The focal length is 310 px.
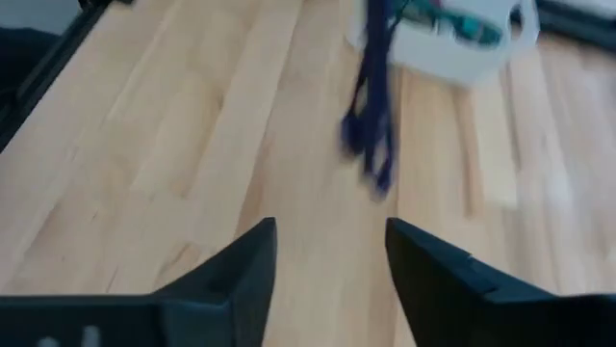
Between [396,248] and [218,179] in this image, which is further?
[218,179]

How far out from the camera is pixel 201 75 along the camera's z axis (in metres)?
0.314

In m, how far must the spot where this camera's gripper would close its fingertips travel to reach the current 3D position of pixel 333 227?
0.167

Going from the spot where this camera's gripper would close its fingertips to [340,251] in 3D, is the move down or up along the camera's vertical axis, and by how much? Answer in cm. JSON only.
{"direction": "down", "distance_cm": 4.6}

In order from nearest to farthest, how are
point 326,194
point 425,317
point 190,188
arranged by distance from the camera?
point 425,317 → point 190,188 → point 326,194

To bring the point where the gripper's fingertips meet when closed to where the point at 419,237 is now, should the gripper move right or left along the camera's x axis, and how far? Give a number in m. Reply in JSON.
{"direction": "right", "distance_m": 0.021}

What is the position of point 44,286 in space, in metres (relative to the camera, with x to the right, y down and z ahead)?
(-0.181, 0.076, 0.213)

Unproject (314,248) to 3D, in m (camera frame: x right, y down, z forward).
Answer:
(0.006, 0.061, 0.263)

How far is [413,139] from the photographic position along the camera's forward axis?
333 mm

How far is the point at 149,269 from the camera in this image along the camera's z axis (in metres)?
0.231

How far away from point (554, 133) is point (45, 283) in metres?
0.531

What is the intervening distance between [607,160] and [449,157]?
22.1cm

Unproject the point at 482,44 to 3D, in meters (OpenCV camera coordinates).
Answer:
(0.207, -0.155, 0.365)

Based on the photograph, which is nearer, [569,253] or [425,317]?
[425,317]

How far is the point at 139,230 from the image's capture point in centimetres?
24.1

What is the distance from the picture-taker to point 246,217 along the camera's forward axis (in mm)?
262

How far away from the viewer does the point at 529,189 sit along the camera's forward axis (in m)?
0.337

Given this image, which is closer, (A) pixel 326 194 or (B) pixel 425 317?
(B) pixel 425 317

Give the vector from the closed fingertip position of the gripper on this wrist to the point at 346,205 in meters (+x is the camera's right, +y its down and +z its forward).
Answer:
(0.026, 0.009, 0.176)

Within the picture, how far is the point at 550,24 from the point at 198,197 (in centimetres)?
55.0

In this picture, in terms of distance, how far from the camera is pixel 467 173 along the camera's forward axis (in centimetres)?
32.9

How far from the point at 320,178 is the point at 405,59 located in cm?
18.7

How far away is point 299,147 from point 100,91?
0.190 m

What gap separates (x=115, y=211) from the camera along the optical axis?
0.243 meters

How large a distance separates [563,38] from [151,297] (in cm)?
63.5

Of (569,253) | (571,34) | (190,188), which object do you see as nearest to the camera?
(190,188)

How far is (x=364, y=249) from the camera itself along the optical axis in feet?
0.890
